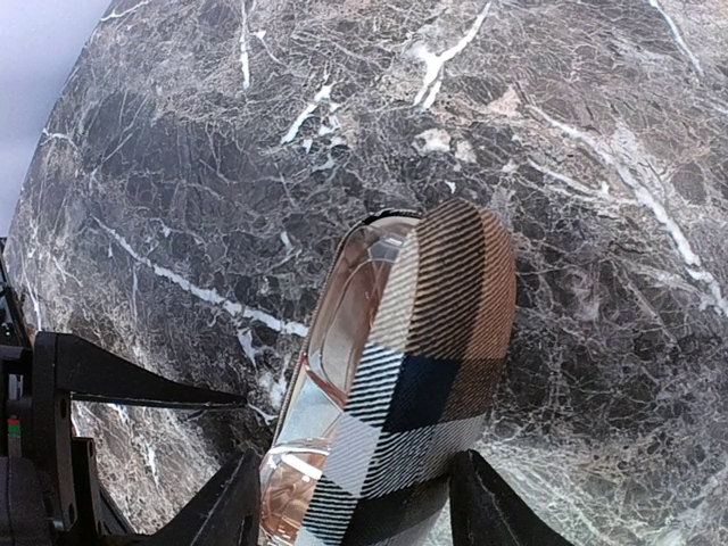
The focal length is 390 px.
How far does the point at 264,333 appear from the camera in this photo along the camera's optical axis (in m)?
0.185

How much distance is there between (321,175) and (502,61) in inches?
3.94

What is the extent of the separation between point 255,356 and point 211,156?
0.120m

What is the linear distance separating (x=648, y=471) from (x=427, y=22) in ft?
0.736

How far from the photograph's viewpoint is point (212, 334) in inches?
7.85

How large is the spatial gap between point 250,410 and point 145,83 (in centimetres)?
26.9

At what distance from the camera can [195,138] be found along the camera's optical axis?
0.224 meters

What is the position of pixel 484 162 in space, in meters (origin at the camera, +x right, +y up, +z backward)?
(0.053, 0.045, -0.149)

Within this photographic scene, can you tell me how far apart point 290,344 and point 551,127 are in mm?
149

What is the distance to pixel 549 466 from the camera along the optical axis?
0.125 meters

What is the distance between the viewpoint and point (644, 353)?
11.5 centimetres

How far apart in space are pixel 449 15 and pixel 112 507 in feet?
1.345

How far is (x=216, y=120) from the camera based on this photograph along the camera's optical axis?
217 mm

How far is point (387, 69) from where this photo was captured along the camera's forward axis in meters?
0.172

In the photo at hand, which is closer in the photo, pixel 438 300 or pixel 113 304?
pixel 438 300

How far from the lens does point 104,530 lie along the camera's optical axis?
5.18 inches

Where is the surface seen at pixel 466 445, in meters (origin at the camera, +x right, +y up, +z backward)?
(0.030, -0.046, -0.095)

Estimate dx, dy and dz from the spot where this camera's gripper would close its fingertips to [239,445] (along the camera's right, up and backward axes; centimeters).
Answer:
(-6.0, -3.8, -9.2)

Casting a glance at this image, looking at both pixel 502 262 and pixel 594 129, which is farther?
pixel 594 129

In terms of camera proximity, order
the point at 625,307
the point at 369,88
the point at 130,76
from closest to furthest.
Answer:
the point at 625,307, the point at 369,88, the point at 130,76

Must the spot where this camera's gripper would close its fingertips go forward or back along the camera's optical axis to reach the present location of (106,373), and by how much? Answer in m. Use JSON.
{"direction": "forward", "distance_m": 0.021}

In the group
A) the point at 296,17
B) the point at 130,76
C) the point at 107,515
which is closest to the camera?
the point at 296,17

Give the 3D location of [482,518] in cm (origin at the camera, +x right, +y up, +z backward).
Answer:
(2.8, -5.2, -6.9)

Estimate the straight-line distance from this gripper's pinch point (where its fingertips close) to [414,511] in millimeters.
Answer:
19

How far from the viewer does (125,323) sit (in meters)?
0.236

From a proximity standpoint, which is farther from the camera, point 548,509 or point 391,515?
point 548,509

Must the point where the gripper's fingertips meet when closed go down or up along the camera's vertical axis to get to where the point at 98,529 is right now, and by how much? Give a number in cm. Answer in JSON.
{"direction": "down", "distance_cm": 6.5}
